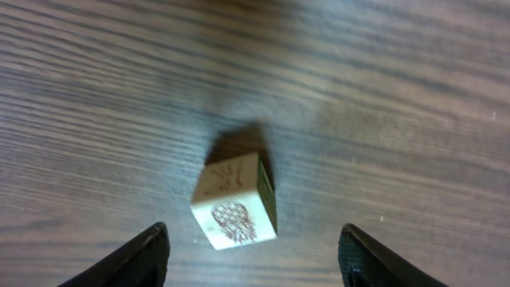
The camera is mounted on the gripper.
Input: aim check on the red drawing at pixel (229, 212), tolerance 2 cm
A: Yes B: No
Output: A
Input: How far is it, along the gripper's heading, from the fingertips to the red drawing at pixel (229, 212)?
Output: 1.4 cm
